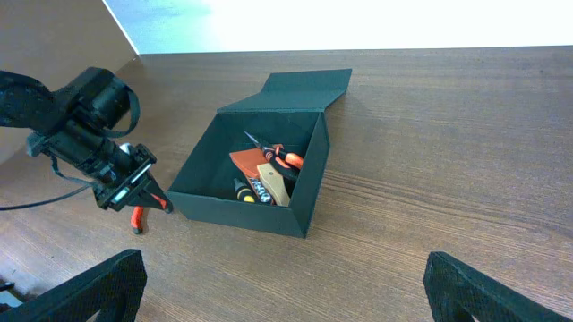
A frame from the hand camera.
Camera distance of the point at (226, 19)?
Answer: 0.813 metres from the camera.
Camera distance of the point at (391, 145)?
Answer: 0.480 metres from the camera.
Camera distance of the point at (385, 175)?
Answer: 0.442 metres from the camera.
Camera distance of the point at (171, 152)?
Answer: 0.621 metres from the camera.
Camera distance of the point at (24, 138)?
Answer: 0.818 metres from the camera.
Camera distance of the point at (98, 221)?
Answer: 0.535 metres from the camera.
